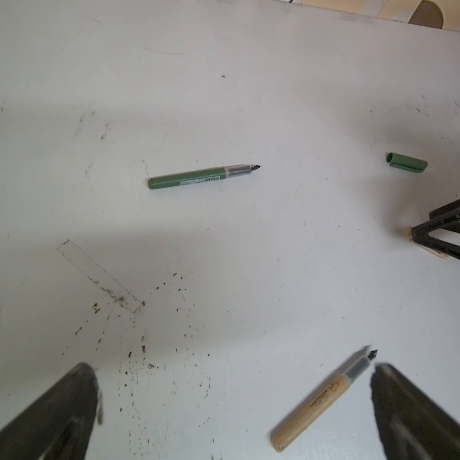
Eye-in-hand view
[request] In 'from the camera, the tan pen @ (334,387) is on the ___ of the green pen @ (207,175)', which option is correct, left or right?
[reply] right
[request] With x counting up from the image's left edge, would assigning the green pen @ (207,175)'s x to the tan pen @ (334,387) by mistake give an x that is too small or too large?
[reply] too small
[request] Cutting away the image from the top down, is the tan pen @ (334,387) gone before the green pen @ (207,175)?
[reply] no
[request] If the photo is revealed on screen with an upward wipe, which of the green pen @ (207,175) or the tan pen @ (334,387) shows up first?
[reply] the tan pen
